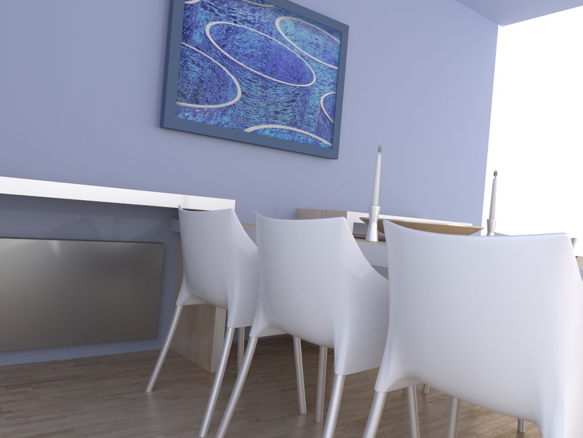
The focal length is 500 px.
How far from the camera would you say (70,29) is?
2.40m

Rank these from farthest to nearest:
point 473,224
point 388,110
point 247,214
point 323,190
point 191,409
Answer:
point 473,224
point 388,110
point 323,190
point 247,214
point 191,409

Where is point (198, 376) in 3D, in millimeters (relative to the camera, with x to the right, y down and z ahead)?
(-436, 738, 2366)

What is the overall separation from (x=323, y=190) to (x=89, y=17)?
5.69 ft

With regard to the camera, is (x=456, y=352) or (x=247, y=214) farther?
(x=247, y=214)

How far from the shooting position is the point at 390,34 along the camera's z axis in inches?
148

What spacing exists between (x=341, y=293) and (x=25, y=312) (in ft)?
5.29

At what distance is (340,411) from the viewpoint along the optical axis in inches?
81.8

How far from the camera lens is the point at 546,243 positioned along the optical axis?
36.1 inches

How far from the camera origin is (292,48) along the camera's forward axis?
3.12m

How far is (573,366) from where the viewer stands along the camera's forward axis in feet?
3.09

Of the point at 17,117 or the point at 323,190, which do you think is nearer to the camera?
the point at 17,117

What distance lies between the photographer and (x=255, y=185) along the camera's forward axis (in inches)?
122

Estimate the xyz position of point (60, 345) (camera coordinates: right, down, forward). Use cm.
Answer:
(-108, 59, 237)

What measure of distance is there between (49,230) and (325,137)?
1.76 metres

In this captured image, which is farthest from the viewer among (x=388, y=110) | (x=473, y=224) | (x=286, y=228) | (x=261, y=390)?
(x=473, y=224)

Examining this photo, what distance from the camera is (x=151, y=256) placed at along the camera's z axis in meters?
2.62

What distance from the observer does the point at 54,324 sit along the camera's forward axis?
7.71ft

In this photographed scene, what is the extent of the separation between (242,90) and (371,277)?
1818 mm

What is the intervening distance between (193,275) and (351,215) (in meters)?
1.25

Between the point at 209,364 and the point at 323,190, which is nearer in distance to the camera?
the point at 209,364

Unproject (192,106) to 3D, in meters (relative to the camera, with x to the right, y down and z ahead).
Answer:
(-0.54, -0.61, 2.73)

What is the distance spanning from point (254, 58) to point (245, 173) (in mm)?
674
